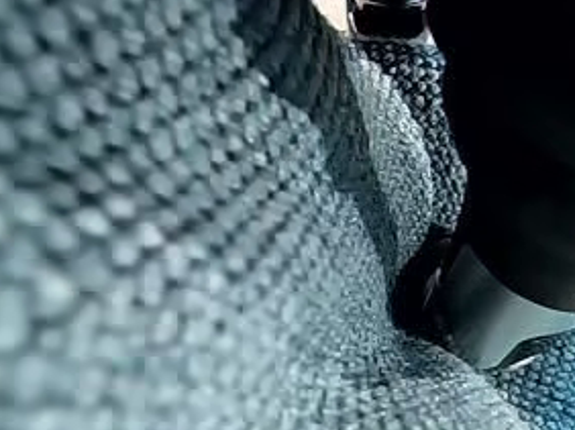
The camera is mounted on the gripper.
[request] Distance of pixel column 208, row 329 from the lens? No need to be exact.
[reply] 6 cm
[request] what is distance of pixel column 174, row 164 to the camera
No need to be exact.
[reply] 6 cm
[request] Determine the distance from pixel column 208, row 329 to pixel column 266, row 367. No need to be exact.
[reply] 1 cm
[request] How far from the camera would you say pixel column 176, row 259 is? No need to be exact.
[reply] 6 cm
[request] Depth of pixel column 549, row 294 from the viewer? No need to be exact.
[reply] 7 cm
[request] Estimate depth: pixel column 266, row 367. No need to be exact.
[reply] 7 cm
